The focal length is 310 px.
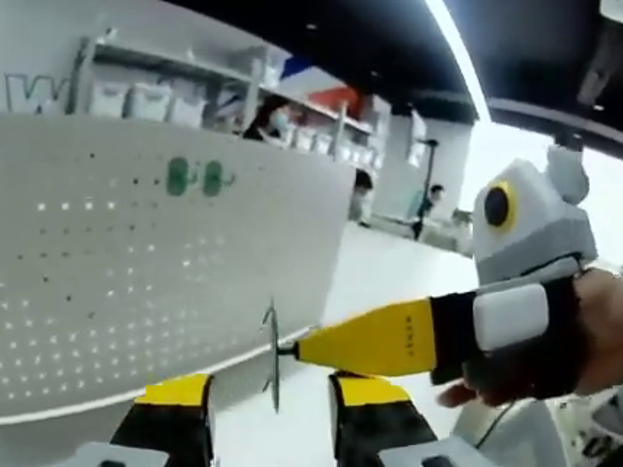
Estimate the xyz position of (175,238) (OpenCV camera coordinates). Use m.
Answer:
(-0.162, 0.007, 0.347)

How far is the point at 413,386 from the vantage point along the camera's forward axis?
0.53m

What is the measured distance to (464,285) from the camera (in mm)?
1251

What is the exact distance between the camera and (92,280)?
10.69 inches

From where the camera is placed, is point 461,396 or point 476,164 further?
point 476,164

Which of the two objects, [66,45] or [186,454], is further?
[66,45]

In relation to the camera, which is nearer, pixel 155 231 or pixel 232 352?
pixel 155 231

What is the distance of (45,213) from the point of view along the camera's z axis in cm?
21.4

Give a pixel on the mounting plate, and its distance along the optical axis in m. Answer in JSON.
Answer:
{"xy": [108, 254], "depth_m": 0.281}

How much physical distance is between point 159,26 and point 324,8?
5.536 ft

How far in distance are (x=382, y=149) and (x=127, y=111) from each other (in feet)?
13.38

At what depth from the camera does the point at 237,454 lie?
1.027ft

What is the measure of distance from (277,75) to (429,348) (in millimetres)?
3309

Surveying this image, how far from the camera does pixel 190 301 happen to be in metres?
0.39

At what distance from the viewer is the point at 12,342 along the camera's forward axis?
199 millimetres

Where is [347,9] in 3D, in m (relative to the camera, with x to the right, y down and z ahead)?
(0.471, -2.325, 2.630)

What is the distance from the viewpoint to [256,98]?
2.61 metres

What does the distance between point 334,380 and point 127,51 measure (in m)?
2.45
